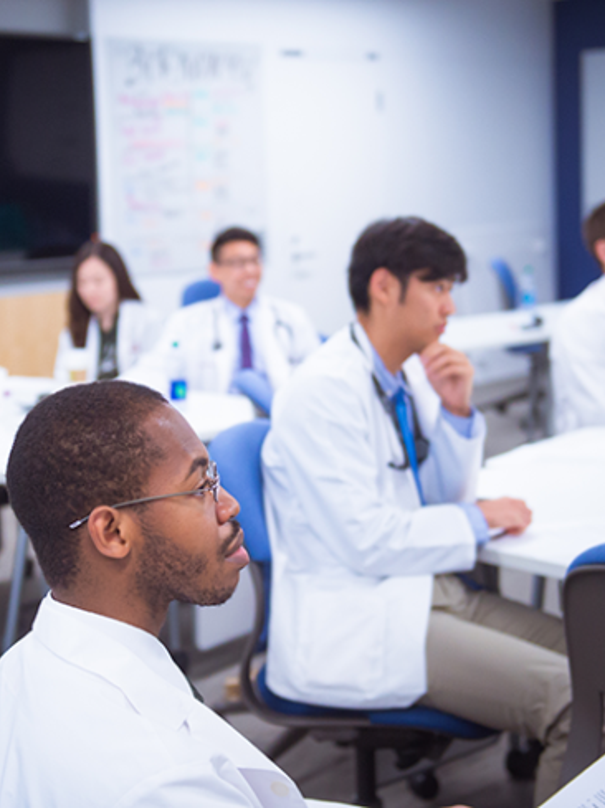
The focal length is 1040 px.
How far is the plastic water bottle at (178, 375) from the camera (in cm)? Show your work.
Edge pixels: (178, 340), (177, 401)
Real span ≈ 24.1 cm
Span in the image = √((178 - 177)² + (401 - 340)²) = 61 px
Distance from the camera = focal length · real span / span in the image = 1040 · 24.1 / 61 = 410.9 cm
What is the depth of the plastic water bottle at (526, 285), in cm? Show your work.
Edge pixels: (526, 265), (528, 307)
Real span ≈ 26.4 cm
Span in the image = √((528 - 526)² + (307 - 265)²) = 42 px
Distance from the camera = focal length · real span / span in the image = 1040 · 26.4 / 42 = 653.7 cm
